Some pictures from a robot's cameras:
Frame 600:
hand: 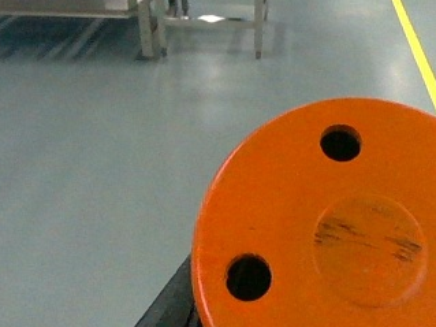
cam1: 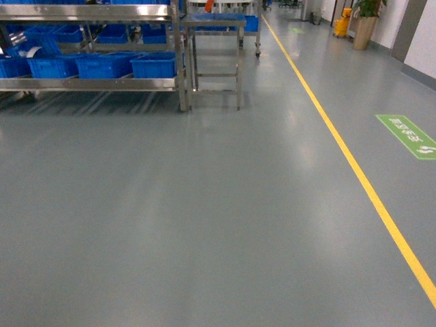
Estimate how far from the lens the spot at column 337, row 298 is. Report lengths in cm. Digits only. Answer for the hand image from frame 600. 6.7
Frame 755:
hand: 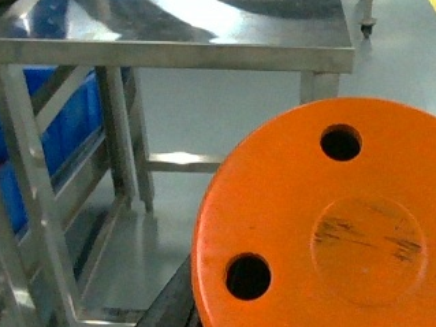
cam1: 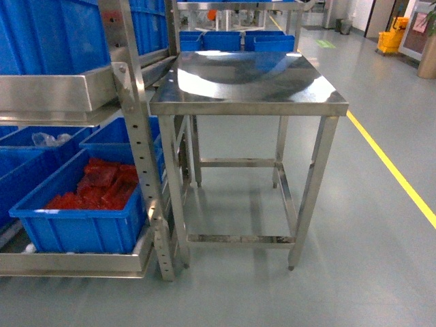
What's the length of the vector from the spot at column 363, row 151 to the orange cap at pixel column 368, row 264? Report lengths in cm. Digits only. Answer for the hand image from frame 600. 1.4
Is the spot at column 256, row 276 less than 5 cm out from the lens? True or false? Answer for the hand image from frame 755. false
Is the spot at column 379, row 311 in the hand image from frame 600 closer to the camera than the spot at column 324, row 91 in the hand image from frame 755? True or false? true
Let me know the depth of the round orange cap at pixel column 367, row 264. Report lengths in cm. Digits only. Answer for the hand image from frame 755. 6.7
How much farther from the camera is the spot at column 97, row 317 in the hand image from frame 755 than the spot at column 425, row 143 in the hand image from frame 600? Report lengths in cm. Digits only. 106.9
